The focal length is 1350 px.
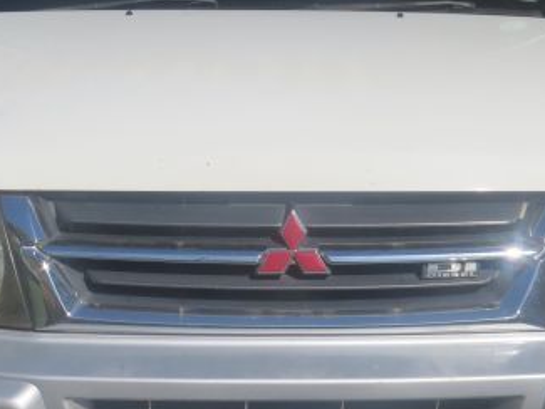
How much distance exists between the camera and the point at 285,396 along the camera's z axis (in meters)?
2.39

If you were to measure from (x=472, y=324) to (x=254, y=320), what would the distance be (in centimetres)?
40

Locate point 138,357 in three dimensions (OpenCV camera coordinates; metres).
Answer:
(-0.24, 0.27, 2.39)

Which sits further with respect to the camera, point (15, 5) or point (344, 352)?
point (15, 5)

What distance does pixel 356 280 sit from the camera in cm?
249

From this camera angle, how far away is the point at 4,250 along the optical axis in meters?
2.46

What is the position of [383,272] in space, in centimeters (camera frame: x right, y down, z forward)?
(20, 13, 250)

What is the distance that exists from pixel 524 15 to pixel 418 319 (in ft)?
4.25

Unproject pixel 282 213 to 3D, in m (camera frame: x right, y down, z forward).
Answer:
(0.02, 0.02, 2.48)

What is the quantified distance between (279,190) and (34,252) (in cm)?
46

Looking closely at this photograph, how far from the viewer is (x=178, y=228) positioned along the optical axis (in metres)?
2.47

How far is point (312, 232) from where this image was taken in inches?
98.0

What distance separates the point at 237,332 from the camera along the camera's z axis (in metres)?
2.44

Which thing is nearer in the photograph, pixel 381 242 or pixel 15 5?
pixel 381 242

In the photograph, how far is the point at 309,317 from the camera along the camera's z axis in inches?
97.3

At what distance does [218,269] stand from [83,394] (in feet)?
1.12

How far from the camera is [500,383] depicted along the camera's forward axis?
2.40m

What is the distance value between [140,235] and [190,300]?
6.0 inches

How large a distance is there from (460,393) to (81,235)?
746 mm

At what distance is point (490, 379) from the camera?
240 centimetres
